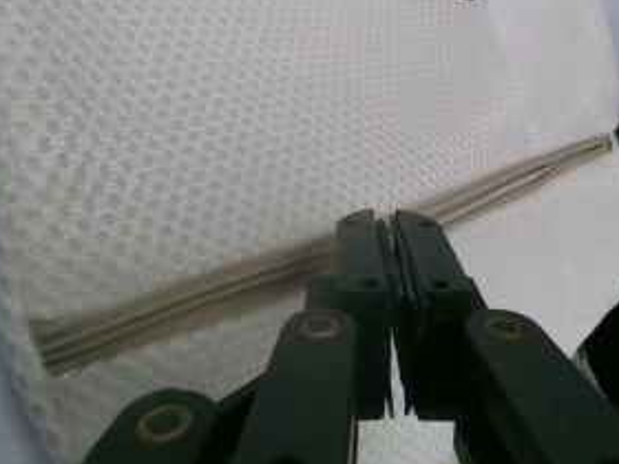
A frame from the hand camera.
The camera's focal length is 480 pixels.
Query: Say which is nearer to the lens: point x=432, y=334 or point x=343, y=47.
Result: Point x=432, y=334.
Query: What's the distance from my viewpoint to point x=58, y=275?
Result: 8.6 cm.
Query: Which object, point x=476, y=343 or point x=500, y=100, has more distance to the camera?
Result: Point x=500, y=100.
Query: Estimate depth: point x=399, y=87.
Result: 18.7 cm.
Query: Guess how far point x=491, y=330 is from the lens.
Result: 6.8 cm.
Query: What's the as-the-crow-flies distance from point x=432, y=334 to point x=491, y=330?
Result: 1.1 cm.
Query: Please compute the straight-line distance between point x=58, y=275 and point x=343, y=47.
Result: 12.8 cm.
